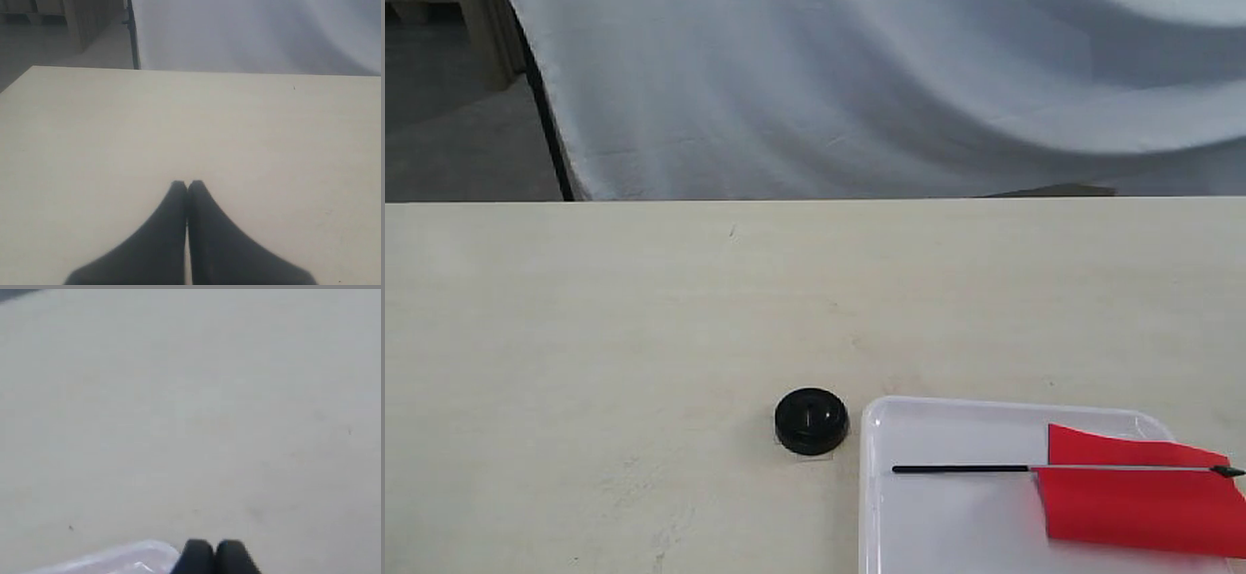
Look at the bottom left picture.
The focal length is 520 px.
Compute the depth of point <206, 523> in camera coordinates. No need to be exact. Write numbers in words.
forty centimetres
Compute the depth of point <287, 560> in camera coordinates. No need to be exact. Write numbers in words.
thirty-seven centimetres
Compute the depth of point <142, 329> in camera coordinates. No need to be exact. Write numbers in words.
fifty-seven centimetres
Compute the depth of point <165, 457> in camera coordinates. No need to be exact. Write numbers in words.
forty-five centimetres
Compute the depth of point <10, 358> in camera coordinates. No need to be exact. Write numbers in words.
fifty-seven centimetres
Compute the depth of point <12, 478> in camera coordinates. No need to be exact. Write numbers in words.
forty-seven centimetres
